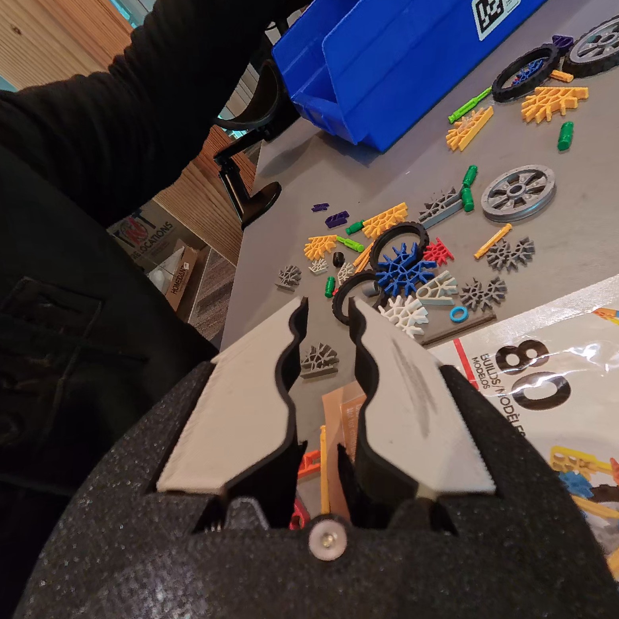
**Question:** How far away from the viewer does the grey fan connector near (319, 361) sit?
**Answer:** 21.3 centimetres

**Question:** How far away from the viewer does the blue snowflake connector near (403, 269) sit?
**Answer:** 20.5 centimetres

**Question:** How far away from the viewer does the bagged instruction booklet near (569, 428) sit?
**Answer:** 10.8 centimetres

**Question:** How far away from the viewer does the blue bin near (403, 56) sit?
**Answer:** 27.5 centimetres

**Question:** How far away from the viewer does the grey wheel near (518, 193) sit?
**Answer:** 18.4 centimetres

**Question:** How far away from the viewer does the point at (176, 231) sit?
**Answer:** 296.0 centimetres

**Question:** Which of the point at (127, 188) and the point at (176, 266) is the camera farther from?
**Answer:** the point at (176, 266)

